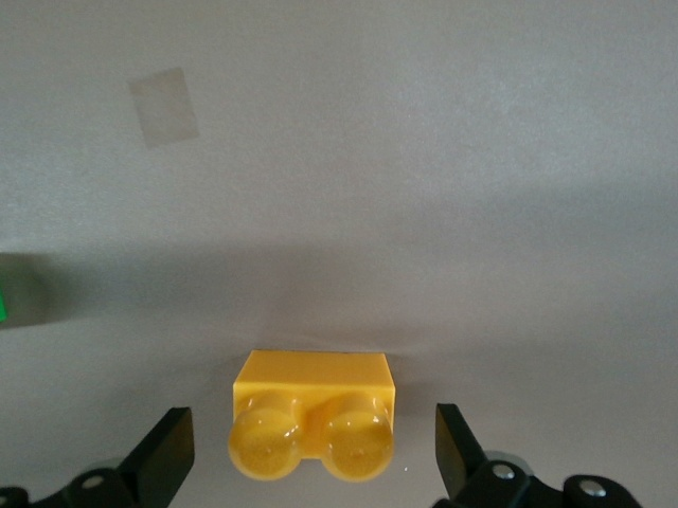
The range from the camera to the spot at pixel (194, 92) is 17.4 cm.
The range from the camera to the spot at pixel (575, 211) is 18.7 cm.
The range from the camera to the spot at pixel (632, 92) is 18.1 cm.
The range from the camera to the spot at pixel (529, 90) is 17.9 cm.
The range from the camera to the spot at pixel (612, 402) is 19.9 cm.
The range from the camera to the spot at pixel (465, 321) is 19.1 cm.
